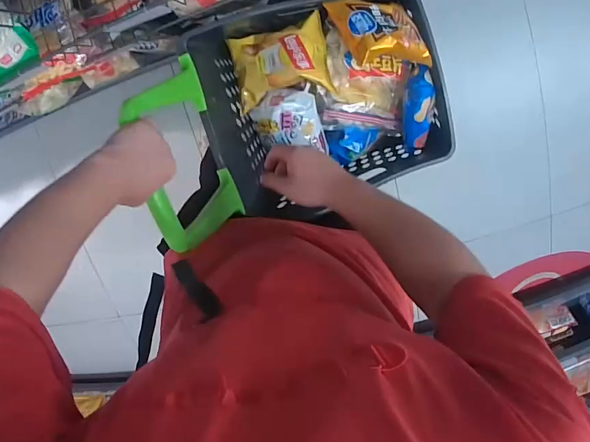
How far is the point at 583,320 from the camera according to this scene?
132.4cm

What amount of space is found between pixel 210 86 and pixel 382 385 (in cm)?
60.6

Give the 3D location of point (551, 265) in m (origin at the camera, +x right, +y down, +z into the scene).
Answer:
(1.047, 0.195, 1.469)

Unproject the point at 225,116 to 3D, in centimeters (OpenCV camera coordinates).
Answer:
(-12.8, -19.3, 74.4)

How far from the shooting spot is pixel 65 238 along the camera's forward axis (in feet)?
1.095

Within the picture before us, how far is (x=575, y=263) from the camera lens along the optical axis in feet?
4.773

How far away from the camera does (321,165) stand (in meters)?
0.541

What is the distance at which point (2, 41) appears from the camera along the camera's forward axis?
0.542 m

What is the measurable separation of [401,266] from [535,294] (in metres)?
1.323

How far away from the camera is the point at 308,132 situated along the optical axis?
2.738ft

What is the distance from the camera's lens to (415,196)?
133.7 centimetres

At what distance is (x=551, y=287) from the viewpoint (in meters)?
1.453

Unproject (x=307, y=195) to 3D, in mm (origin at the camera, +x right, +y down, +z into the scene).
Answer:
(17, -33, 539)

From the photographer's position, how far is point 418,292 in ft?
1.440

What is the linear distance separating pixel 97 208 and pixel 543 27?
4.727ft

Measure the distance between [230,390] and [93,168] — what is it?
0.253 metres
